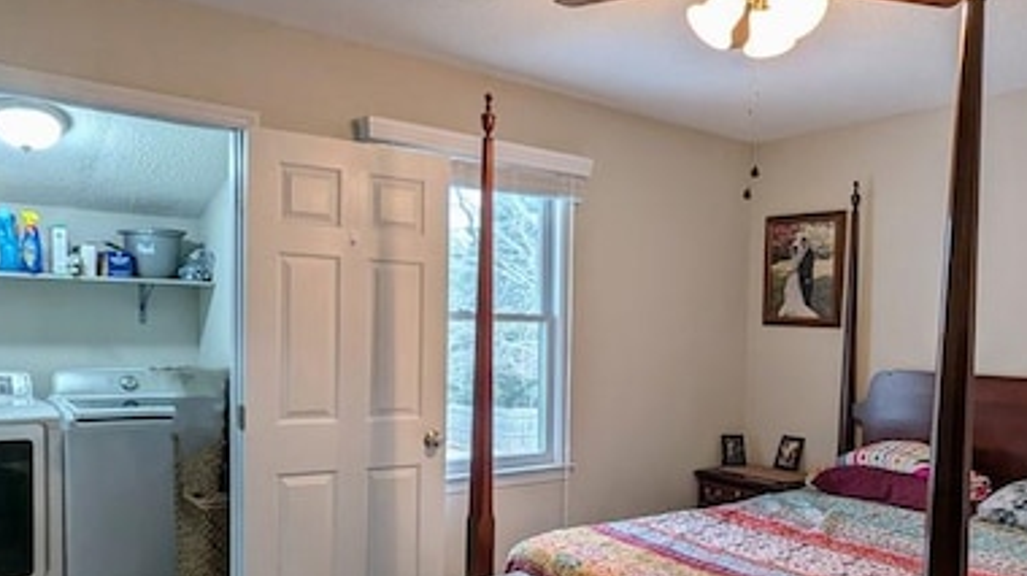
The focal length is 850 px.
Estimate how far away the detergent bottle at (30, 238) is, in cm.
371.3
